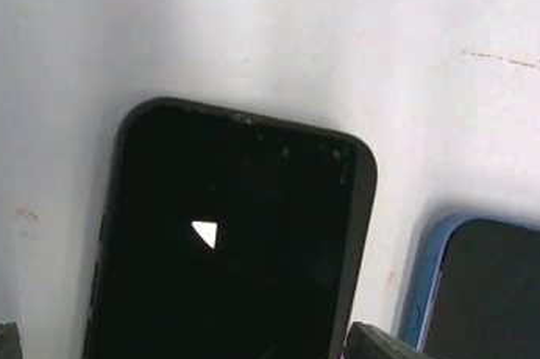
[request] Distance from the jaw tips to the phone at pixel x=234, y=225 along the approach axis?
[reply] Around 2.8cm
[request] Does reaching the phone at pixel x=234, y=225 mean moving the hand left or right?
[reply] Right
